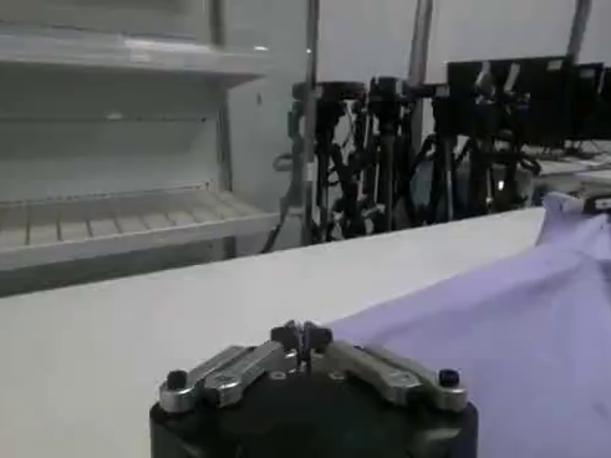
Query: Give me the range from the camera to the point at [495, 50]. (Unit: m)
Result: 2.228 m
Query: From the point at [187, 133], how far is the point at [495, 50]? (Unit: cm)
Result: 181.4 cm
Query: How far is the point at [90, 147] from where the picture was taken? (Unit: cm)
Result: 106.5 cm
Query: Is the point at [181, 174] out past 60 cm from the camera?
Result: yes
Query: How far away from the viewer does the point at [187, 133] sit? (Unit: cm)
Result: 119.8 cm
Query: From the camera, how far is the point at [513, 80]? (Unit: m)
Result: 1.805 m
